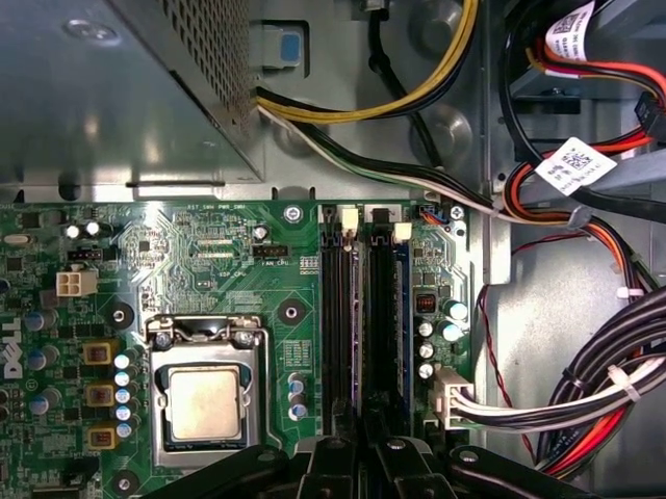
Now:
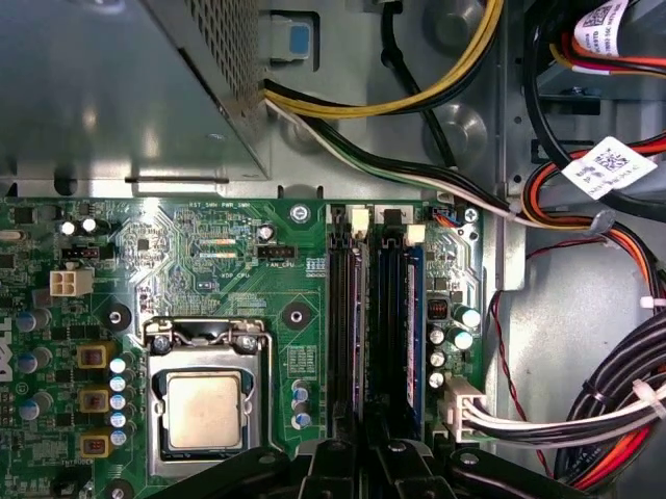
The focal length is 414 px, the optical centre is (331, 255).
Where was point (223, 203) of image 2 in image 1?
[219, 205]
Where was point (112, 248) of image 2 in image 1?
[115, 250]
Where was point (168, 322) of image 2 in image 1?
[168, 320]
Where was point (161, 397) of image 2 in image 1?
[164, 391]
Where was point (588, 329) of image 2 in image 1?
[574, 320]
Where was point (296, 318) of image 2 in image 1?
[291, 314]
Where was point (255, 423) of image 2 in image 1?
[253, 415]
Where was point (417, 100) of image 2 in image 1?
[400, 104]
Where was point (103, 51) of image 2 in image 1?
[104, 74]
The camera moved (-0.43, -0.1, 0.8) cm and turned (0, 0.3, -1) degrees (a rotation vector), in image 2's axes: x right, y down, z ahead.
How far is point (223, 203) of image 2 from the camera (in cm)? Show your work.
In image 1: (219, 205)
Lens distortion: small
Corrected for the turn = (219, 205) rotated by (0, -0.3, 1) degrees = (218, 203)
Shift in x = 218 - 223 = -5 px, too small to triangulate
Depth by eye ~ 17.2 cm
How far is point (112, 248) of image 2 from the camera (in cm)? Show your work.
In image 1: (115, 250)
Lens distortion: small
Corrected for the turn = (115, 250) rotated by (0, -0.3, 1) degrees = (112, 246)
Shift in y = 246 - 248 = -2 px, too small to triangulate
Depth by eye ~ 17.0 cm
